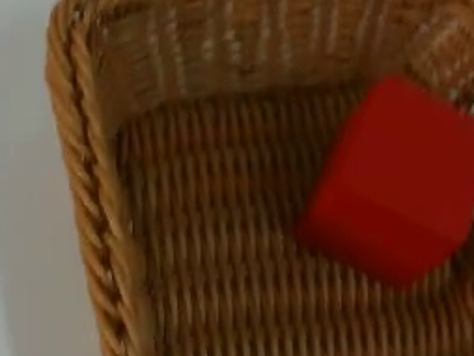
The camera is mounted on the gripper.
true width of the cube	5 centimetres
